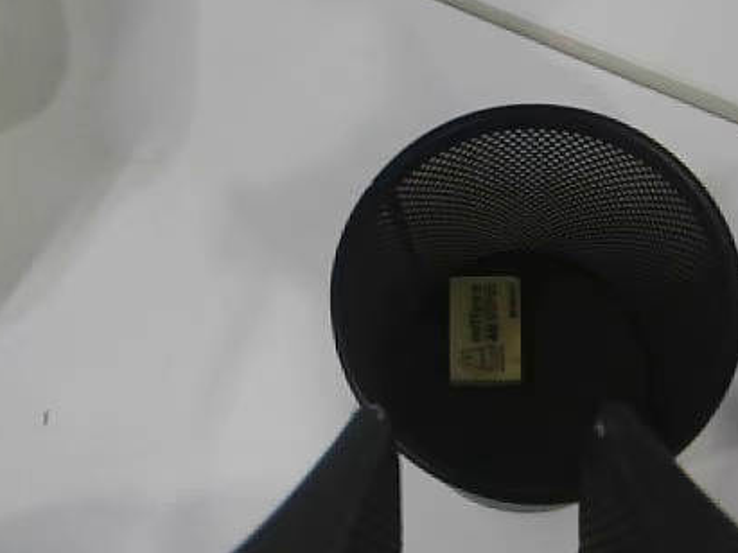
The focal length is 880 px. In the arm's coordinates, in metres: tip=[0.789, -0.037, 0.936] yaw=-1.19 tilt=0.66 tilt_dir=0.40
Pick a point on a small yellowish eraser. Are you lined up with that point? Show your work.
Small yellowish eraser: at (487, 329)
Where the gripper would land, going straight down: (489, 444)
Gap right in the picture ≈ 0.000 m
Gap up in the picture ≈ 0.033 m
Picture right, in the arm's axes = (cos(yaw), sin(yaw)) = (cos(-1.19), sin(-1.19)) = (0.372, -0.928)
Picture up, in the arm's axes = (-sin(yaw), cos(yaw)) = (0.928, 0.372)
Move = gap right × picture right + gap up × picture up = 0.000 × (0.372, -0.928) + 0.033 × (0.928, 0.372) = (0.031, 0.012) m
Goal = tip + move = (0.789, -0.037) + (0.031, 0.012) = (0.820, -0.025) m
Length of the move = √(0.031² + 0.012²) = 0.033 m
Lined up (within 0.02 m)? 0.033 ≥ 0.02, so no
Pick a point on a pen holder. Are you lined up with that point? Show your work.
Pen holder: at (591, 363)
Where the gripper would land, going straight down: (489, 444)
Gap right in the picture ≈ 0.032 m
Gap up in the picture ≈ 0.024 m
Picture right, in the arm's axes = (cos(yaw), sin(yaw)) = (cos(-1.19), sin(-1.19)) = (0.372, -0.928)
Picture up, in the arm's axes = (-sin(yaw), cos(yaw)) = (0.928, 0.372)
Move = gap right × picture right + gap up × picture up = 0.032 × (0.372, -0.928) + 0.024 × (0.928, 0.372) = (0.034, -0.021) m
Goal = tip + move = (0.789, -0.037) + (0.034, -0.021) = (0.823, -0.058) m
Length of the move = √(0.034² + (-0.021)²) = 0.040 m
Lined up (within 0.02 m)? 0.040 ≥ 0.02, so no
